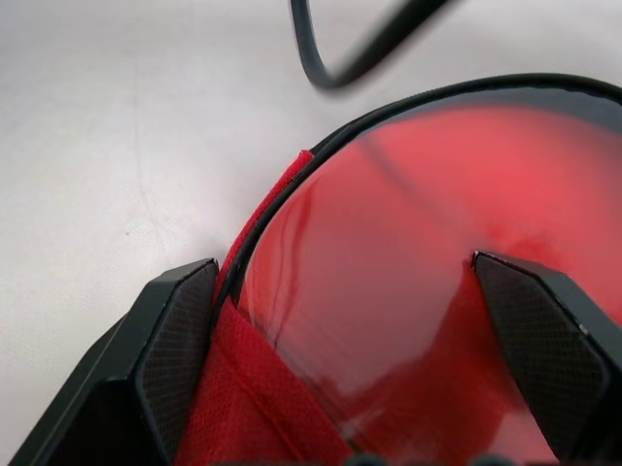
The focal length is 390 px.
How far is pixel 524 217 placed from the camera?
109mm

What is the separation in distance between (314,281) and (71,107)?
11.7cm

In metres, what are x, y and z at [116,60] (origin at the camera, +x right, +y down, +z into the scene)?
(-0.077, -0.070, 0.153)

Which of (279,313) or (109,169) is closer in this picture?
(279,313)

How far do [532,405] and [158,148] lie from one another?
0.428ft

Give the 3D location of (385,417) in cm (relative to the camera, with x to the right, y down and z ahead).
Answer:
(1.7, 4.0, 8.3)

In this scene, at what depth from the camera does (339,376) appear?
8.5 centimetres

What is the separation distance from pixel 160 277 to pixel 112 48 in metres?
0.127

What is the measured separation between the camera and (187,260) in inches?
4.51

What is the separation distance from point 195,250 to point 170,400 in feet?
0.181

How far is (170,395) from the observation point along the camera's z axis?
0.068 meters

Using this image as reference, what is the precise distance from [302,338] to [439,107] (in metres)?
0.079

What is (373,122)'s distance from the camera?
0.367 ft

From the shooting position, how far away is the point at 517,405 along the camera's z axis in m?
0.087

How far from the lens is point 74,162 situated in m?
0.129

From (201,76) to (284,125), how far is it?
42 millimetres

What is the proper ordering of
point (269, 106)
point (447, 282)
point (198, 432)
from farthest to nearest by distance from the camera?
point (269, 106) → point (447, 282) → point (198, 432)

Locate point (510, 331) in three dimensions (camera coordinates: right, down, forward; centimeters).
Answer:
(4.5, 2.2, 8.4)

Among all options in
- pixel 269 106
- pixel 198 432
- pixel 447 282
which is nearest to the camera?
pixel 198 432

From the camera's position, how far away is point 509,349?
84 mm

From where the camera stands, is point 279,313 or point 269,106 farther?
point 269,106

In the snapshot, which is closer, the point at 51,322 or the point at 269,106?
the point at 51,322

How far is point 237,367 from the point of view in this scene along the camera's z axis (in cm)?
8.1
